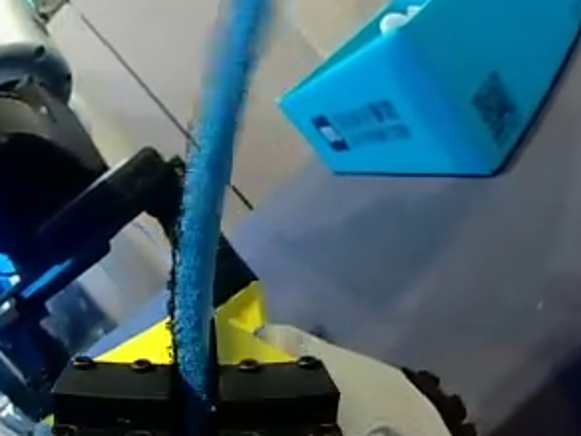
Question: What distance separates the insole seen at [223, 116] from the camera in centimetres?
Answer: 7.5 cm

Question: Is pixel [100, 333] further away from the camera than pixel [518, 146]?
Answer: Yep

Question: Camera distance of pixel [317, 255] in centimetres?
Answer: 45.7 cm

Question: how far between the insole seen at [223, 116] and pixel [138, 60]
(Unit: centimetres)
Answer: 185.5 cm

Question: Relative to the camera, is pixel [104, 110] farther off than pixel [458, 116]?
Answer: Yep

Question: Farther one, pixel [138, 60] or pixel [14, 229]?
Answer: Pixel [138, 60]

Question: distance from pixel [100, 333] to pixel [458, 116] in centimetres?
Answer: 216.6 cm

